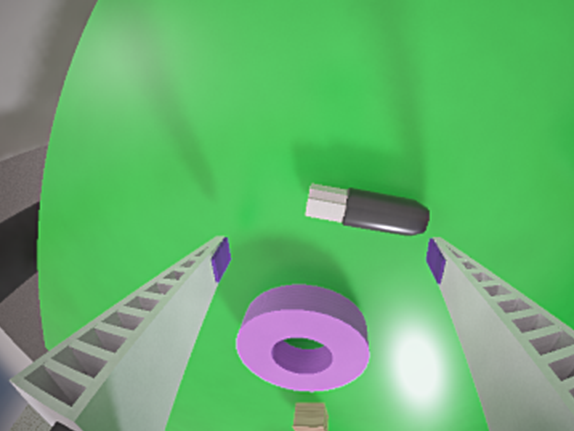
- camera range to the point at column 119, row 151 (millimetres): 135
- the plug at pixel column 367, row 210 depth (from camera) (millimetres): 111
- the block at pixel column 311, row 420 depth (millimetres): 181
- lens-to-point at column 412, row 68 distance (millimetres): 98
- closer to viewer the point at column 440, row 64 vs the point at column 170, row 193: point at column 440, row 64
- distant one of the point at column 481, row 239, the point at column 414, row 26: point at column 481, row 239
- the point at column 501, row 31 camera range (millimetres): 83
